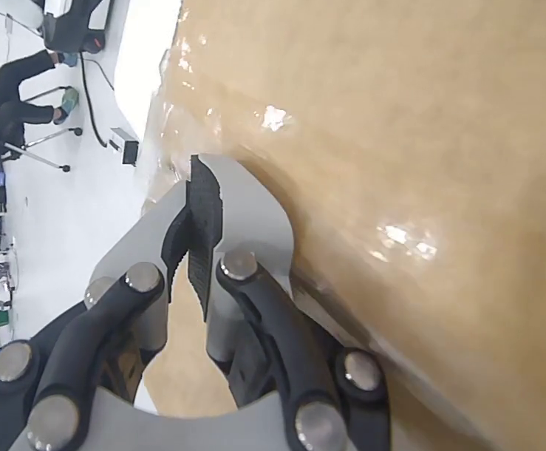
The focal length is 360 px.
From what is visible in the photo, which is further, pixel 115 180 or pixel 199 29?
pixel 115 180

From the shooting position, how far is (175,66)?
129 mm

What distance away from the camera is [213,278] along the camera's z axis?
88 millimetres

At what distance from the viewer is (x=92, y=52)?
5.875 ft

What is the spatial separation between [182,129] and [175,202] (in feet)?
0.118

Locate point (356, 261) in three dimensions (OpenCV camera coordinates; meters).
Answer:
(0.020, 0.009, 0.093)

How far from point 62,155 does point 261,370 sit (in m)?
2.911

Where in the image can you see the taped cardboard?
(438, 64)

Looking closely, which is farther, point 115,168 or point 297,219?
point 115,168

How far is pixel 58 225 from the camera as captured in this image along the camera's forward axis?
265.2 cm

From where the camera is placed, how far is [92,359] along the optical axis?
0.216ft

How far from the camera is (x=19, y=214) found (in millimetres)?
3519

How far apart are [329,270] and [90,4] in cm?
208.6

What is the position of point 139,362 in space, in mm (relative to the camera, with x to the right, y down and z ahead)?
(-34, 35, 87)

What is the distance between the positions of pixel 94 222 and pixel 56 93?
3.217ft

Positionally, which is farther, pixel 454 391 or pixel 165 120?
pixel 165 120

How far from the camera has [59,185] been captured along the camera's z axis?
2.538 meters

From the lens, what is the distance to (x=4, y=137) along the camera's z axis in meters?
1.805
